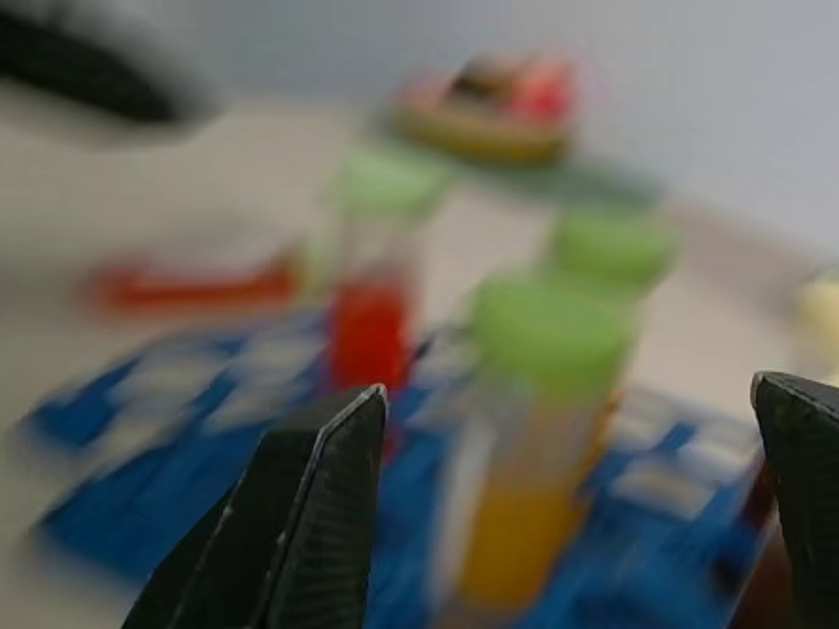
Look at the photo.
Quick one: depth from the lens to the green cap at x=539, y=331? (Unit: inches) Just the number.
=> 5.8
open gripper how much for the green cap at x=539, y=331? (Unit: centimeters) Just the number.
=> 3.3
